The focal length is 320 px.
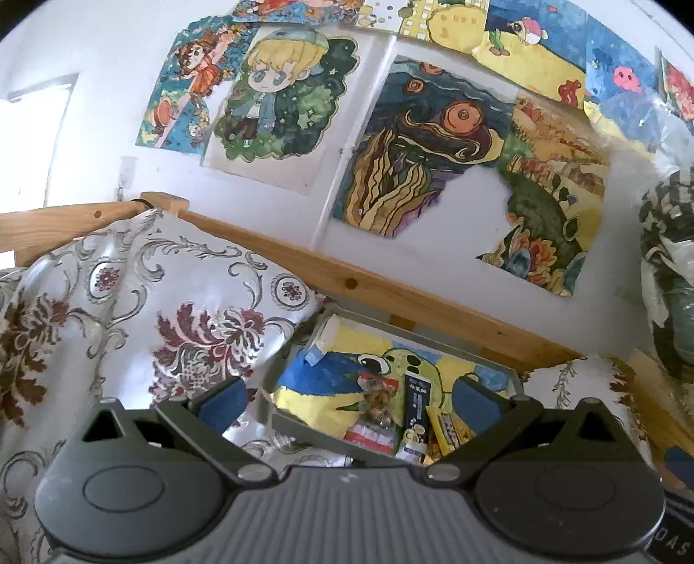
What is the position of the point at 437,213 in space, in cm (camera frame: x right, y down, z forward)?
(16.4, -16.5, 57.6)

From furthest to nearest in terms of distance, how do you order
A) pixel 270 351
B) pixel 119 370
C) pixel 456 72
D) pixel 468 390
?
pixel 456 72 → pixel 270 351 → pixel 119 370 → pixel 468 390

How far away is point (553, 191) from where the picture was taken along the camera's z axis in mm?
522

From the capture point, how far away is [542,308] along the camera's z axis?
1.934 feet

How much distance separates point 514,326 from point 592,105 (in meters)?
0.520

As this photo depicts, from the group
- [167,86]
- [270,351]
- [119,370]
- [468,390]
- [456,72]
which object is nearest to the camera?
[468,390]

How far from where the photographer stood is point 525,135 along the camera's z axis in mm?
507

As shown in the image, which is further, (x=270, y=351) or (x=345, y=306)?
(x=345, y=306)

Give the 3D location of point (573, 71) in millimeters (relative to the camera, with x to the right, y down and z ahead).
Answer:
(481, -496, 428)

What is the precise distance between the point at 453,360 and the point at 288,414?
321 mm

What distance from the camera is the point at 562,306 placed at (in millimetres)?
581

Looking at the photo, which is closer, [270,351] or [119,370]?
[119,370]

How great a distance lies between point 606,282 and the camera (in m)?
0.550

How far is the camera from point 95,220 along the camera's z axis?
1.367ft

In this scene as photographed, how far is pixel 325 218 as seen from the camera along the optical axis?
60.4 cm

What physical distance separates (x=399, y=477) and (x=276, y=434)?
338 millimetres

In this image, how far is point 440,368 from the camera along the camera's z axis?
1.708 ft

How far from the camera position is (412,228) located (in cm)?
59.1

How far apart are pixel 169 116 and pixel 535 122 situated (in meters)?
0.819

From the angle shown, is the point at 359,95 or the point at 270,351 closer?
the point at 270,351

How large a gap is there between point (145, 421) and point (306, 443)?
308 millimetres

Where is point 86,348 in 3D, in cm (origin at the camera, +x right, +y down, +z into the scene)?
(-30.3, 5.4, 27.4)

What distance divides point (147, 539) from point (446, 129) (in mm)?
654
